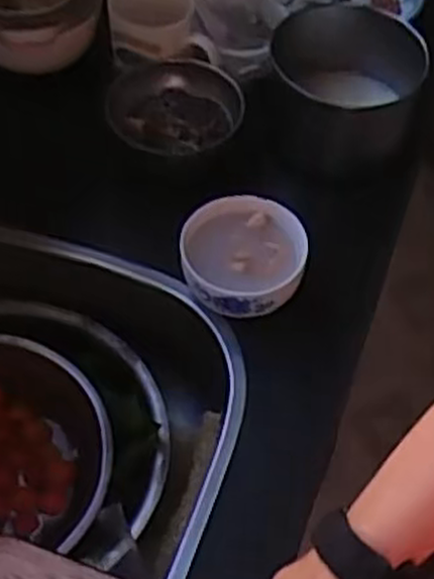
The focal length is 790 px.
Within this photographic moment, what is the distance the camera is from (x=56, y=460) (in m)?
0.698

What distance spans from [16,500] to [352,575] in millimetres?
391

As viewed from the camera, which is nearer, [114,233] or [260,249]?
[260,249]

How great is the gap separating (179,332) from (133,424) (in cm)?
10.0

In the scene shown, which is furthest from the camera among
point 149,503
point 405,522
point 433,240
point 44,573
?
point 433,240

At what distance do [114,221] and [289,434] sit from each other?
274 millimetres

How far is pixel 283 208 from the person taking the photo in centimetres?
68.5

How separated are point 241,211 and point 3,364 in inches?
10.06

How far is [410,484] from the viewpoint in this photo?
0.374 meters

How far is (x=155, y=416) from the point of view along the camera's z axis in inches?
27.69

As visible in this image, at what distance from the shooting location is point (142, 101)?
2.527 feet

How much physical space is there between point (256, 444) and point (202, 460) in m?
0.078

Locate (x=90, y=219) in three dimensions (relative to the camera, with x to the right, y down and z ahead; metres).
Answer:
(-0.118, -0.064, 0.772)

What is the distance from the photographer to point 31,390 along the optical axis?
2.367 ft

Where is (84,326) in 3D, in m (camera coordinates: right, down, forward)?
(-0.124, 0.036, 0.756)

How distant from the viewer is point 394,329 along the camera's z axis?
67.51 inches

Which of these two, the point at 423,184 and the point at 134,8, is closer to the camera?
the point at 134,8

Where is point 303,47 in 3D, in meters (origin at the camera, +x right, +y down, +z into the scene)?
(0.084, -0.230, 0.801)

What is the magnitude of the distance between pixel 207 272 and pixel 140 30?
25.0 centimetres

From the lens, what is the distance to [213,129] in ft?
2.517

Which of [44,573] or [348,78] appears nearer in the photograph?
[44,573]

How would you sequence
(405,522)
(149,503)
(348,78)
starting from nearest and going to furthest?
(405,522), (149,503), (348,78)

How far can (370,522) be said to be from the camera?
38.0 centimetres
